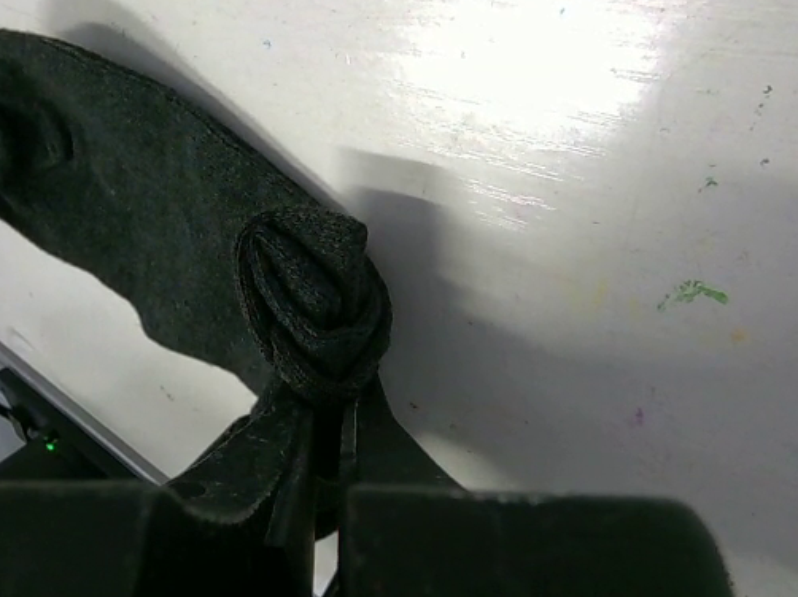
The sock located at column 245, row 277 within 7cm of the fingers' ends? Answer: Yes.
